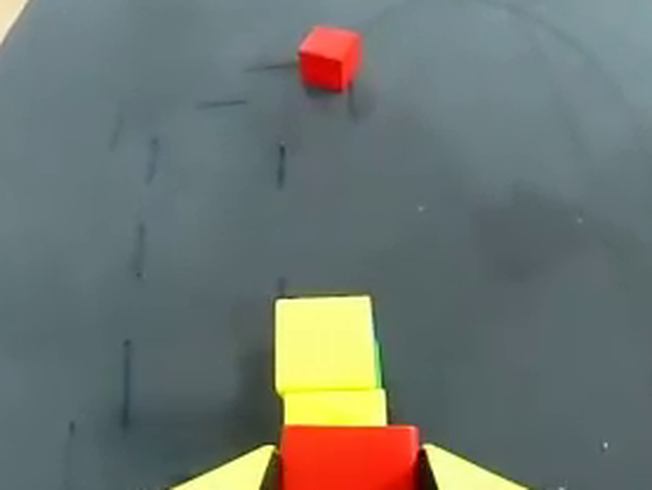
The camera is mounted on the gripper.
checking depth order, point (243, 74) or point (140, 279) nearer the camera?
Point (140, 279)
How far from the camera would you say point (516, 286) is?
25.1 cm
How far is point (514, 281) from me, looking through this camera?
25.2 cm
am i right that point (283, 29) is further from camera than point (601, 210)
Yes
